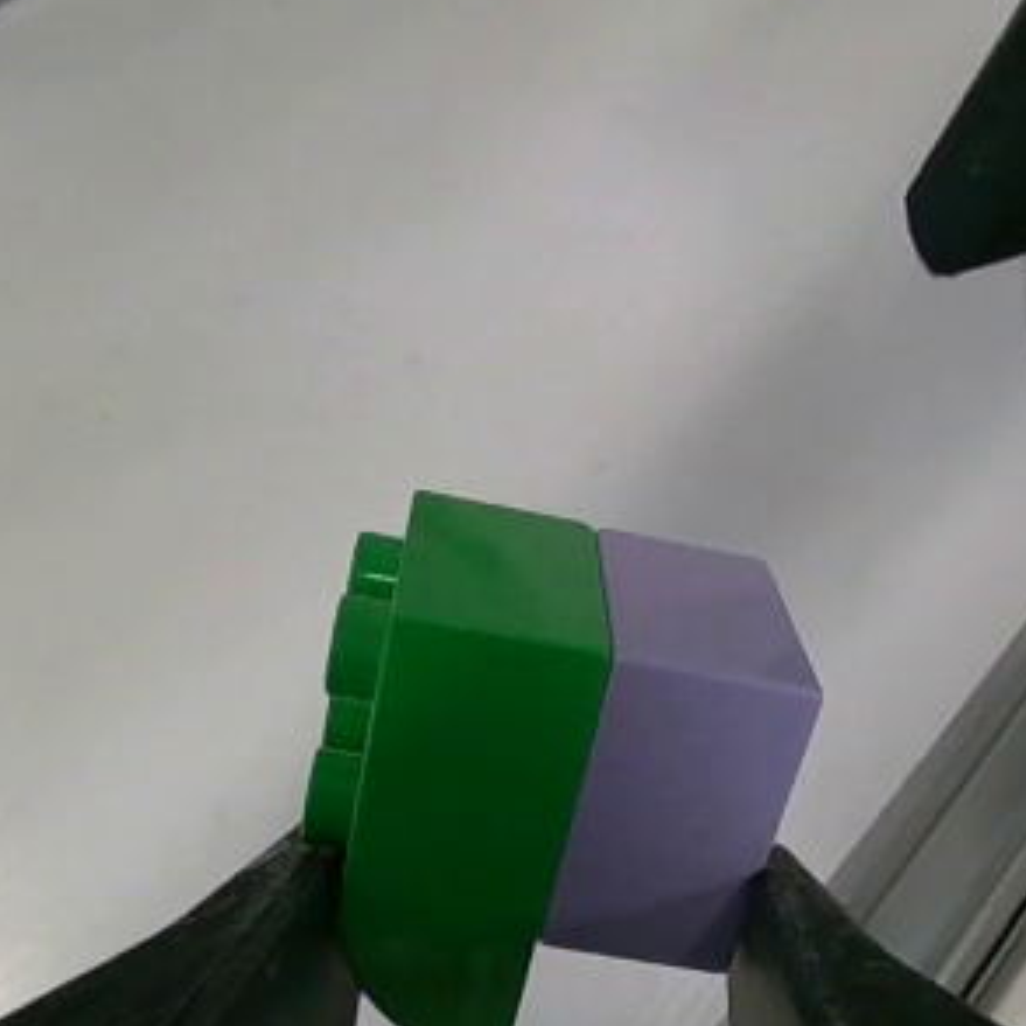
> Would a block dropped immediately to the image-right of the green lego seen at (470, 663) crowd the space between the green lego seen at (470, 663) and the light purple lego seen at (712, 691)?
Yes.
> Counting sideways only, which of the light purple lego seen at (712, 691) or the green lego seen at (470, 663) sits farther from the right side of the frame?
The green lego.
